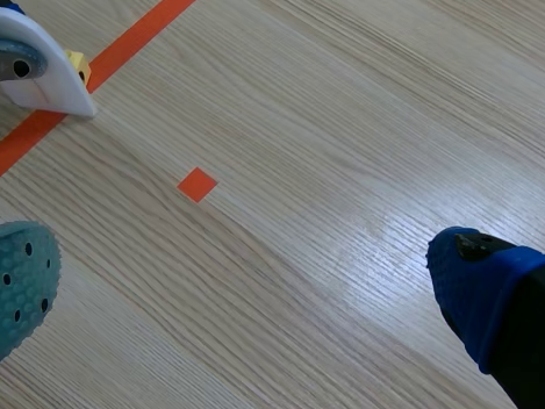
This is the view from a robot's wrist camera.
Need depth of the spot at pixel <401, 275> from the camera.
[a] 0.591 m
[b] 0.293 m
b
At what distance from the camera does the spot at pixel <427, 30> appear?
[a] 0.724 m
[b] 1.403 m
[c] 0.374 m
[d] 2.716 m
c
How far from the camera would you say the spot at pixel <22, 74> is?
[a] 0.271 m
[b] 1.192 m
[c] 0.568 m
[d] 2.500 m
a
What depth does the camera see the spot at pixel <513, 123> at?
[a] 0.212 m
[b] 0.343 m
b
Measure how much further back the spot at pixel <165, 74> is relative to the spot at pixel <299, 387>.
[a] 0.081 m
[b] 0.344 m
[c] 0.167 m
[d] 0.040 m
a
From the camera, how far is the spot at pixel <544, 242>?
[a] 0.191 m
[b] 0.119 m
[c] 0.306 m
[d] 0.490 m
c
